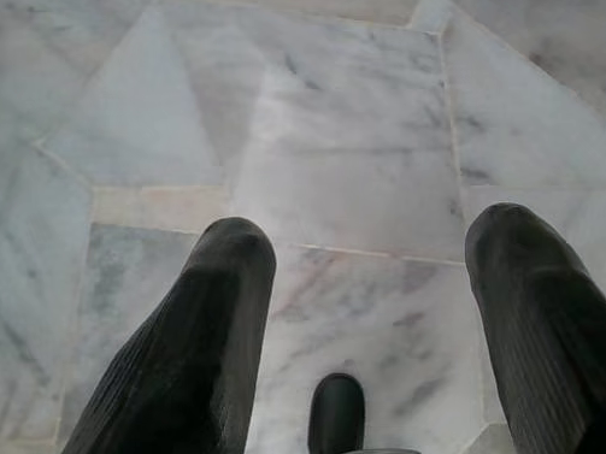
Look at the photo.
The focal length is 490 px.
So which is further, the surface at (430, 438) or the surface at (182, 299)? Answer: the surface at (430, 438)
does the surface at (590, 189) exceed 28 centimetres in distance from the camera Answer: yes
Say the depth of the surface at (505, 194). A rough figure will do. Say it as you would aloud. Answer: sixty-five centimetres
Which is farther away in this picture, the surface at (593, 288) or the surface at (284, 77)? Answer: the surface at (284, 77)
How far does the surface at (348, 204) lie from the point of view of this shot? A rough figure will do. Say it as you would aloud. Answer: sixty-six centimetres
